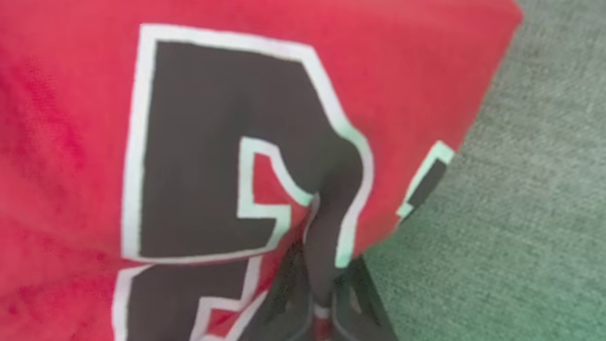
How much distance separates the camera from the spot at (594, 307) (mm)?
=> 83 mm
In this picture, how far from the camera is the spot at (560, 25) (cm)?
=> 9.0 cm
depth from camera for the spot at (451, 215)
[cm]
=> 9.1 cm
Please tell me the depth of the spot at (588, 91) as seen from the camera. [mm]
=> 87 mm
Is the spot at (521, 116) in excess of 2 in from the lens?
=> yes
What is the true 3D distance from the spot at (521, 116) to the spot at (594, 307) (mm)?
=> 39 mm
